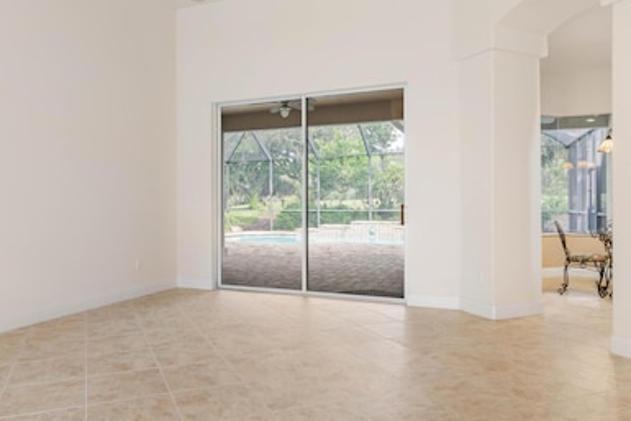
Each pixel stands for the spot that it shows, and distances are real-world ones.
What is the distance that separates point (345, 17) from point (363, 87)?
2.81 ft

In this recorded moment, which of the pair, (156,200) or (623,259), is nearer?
(623,259)

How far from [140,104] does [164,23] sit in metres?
1.23

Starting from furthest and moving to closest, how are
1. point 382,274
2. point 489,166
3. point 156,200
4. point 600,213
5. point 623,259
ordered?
point 600,213
point 382,274
point 156,200
point 489,166
point 623,259

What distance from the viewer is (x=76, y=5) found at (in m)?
4.67

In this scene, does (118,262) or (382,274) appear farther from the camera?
(382,274)

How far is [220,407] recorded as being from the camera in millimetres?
2629

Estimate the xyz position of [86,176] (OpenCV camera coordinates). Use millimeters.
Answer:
(-2397, -358, 4795)

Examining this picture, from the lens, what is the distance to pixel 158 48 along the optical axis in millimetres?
5954

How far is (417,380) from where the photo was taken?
124 inches

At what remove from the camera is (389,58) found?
5.50 m

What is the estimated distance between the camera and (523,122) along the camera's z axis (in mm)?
5051

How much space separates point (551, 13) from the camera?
477 cm

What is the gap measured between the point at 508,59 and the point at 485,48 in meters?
0.27

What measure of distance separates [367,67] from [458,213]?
6.25 ft

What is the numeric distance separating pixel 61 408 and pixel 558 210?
28.7ft

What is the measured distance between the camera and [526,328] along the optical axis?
14.9 ft

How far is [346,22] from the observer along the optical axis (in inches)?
223

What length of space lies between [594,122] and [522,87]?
14.9 ft

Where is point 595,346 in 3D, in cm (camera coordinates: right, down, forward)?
(216, 107, 403)

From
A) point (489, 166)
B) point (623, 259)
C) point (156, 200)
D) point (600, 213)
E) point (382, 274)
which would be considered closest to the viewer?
point (623, 259)

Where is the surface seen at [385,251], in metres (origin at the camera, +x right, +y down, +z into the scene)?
(1.15, 0.69, 8.30)

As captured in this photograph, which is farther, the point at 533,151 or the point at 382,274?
the point at 382,274
